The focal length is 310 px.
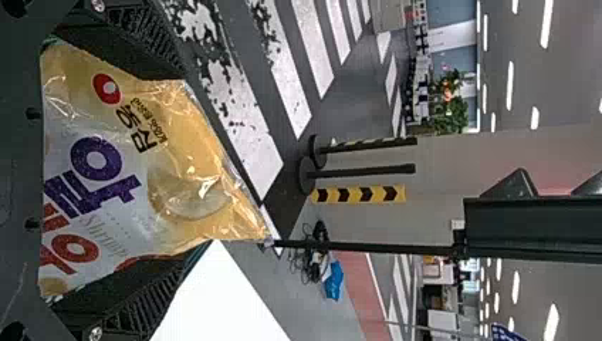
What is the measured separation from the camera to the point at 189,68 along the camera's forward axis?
4.921 feet

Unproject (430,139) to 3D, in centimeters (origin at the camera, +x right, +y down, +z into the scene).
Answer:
(117.2, -26.4, 277.6)

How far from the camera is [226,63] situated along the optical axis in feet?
5.775

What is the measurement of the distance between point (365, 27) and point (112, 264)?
5.526 meters

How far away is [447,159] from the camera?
8.187 feet

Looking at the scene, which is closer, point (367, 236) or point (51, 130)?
point (51, 130)

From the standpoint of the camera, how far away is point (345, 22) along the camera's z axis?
158.77 inches

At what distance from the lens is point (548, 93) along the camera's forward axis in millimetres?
4901

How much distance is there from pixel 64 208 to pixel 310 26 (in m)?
3.074

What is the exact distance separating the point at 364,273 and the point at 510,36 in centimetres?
675.8

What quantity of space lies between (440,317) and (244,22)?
9960 millimetres

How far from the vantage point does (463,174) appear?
7.608 ft

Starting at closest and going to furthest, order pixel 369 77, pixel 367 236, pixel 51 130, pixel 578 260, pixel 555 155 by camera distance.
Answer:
pixel 51 130
pixel 578 260
pixel 555 155
pixel 367 236
pixel 369 77

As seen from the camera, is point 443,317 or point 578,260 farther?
point 443,317

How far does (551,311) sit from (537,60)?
455.7 cm

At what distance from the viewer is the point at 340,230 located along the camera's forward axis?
2.839 metres

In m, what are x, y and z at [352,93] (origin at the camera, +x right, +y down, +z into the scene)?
(0.693, -1.022, 4.134)

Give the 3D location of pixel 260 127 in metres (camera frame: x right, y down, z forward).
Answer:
(-0.269, -0.279, 2.048)

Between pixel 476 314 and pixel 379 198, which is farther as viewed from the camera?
pixel 476 314

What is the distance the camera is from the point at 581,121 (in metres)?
3.854

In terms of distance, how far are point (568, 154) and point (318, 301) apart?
2.263 m

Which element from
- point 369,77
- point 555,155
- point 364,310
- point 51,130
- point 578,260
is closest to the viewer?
point 51,130

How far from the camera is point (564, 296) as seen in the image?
4971mm
